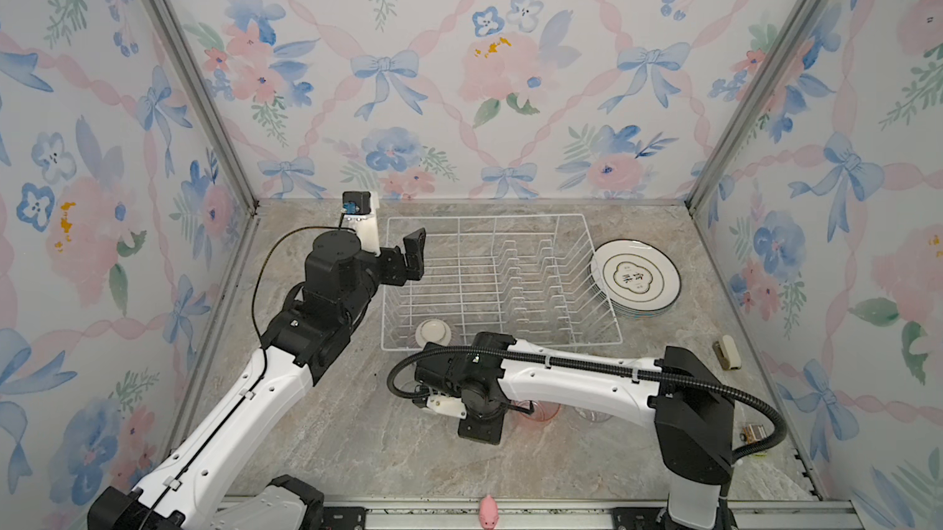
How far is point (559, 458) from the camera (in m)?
0.831
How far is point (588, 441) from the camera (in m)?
0.851
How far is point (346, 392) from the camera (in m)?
0.908
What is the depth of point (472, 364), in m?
0.586
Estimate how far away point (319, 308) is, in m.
0.564
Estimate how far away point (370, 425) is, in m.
0.869
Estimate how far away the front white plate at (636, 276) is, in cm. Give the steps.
Physical size ≈ 19.4 cm
Endpoints: (593, 276), (678, 276)
Size in the image = 678 − 593 = 85 px
Focal length ≈ 460 px
Distance = focal length × physical size / size in the image = 460 × 19.4 / 85 = 105.0 cm
